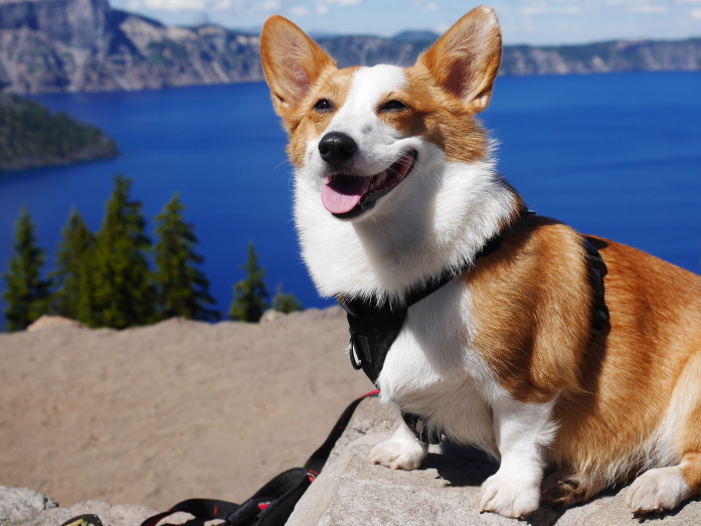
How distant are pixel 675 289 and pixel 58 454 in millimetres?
8650

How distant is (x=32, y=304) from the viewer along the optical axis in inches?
1553

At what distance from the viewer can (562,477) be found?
9.61ft

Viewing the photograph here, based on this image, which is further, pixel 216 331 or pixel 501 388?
pixel 216 331

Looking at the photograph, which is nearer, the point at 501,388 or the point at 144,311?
the point at 501,388

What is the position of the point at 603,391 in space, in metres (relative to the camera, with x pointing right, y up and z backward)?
(1.28, -0.65, -2.82)

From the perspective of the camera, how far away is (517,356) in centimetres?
265

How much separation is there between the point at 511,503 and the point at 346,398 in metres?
6.95

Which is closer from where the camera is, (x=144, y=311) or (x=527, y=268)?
(x=527, y=268)

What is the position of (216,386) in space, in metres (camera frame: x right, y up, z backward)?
(-2.32, -2.15, -10.02)

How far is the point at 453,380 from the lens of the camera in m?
2.66

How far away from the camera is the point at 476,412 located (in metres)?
2.83

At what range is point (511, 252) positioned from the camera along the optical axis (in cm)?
272

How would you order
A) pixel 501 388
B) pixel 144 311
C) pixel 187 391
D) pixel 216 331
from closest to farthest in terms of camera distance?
pixel 501 388
pixel 187 391
pixel 216 331
pixel 144 311

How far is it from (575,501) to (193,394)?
26.0ft

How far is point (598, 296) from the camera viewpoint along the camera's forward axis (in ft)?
9.35

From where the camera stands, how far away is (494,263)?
267 cm

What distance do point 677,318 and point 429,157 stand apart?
5.14 ft

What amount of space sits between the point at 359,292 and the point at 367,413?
2.16 m

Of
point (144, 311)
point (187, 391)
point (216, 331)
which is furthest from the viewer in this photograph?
point (144, 311)

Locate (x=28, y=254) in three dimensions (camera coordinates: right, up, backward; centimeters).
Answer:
(-2265, 57, -4112)

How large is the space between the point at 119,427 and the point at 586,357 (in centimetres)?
813

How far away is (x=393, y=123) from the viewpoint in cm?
268
